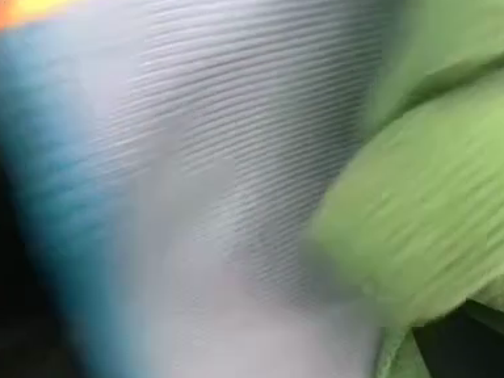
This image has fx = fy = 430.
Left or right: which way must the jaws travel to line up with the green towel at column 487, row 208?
Going by the photo, right.
